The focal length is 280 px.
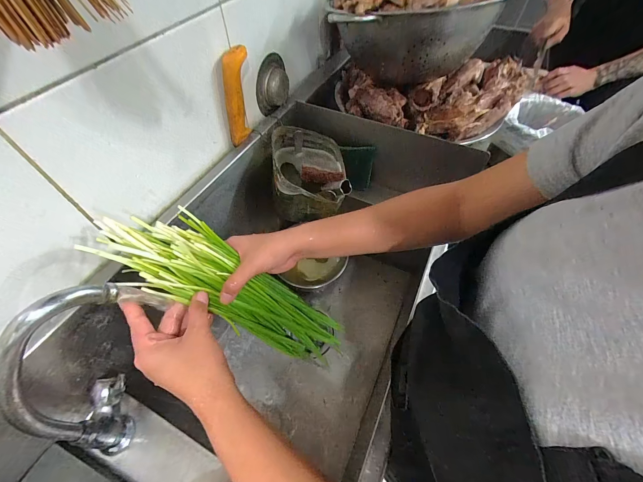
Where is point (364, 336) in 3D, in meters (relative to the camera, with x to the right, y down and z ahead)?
(0.098, 0.216, 0.639)

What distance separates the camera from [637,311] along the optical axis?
14.1cm

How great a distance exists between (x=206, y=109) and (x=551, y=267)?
1.478 ft

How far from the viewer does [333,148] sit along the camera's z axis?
1.743ft

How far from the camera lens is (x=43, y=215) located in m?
0.284

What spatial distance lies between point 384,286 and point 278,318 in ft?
1.262

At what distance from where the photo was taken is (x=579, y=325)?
16.6 cm

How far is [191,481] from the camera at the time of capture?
0.346m

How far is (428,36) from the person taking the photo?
0.448 meters

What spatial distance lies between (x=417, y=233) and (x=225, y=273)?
24.2cm

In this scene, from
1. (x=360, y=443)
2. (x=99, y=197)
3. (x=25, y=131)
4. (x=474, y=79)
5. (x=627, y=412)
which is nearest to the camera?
(x=627, y=412)

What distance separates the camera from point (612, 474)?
11.7 centimetres

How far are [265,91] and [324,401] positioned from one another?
2.014 feet

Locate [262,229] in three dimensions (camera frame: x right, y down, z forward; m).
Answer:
(-0.142, -0.027, 0.687)

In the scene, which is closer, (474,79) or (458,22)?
(458,22)

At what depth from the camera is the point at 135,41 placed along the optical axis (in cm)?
29.9

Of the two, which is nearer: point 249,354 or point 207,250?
point 207,250

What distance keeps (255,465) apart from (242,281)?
7.03 inches

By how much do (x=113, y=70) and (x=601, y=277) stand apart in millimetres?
441

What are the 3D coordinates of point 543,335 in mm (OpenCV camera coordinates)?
(143, 61, 182)

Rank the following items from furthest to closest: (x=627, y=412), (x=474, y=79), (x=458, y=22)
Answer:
(x=474, y=79), (x=458, y=22), (x=627, y=412)

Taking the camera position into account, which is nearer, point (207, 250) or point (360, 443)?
point (207, 250)

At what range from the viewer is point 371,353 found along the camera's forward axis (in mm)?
615
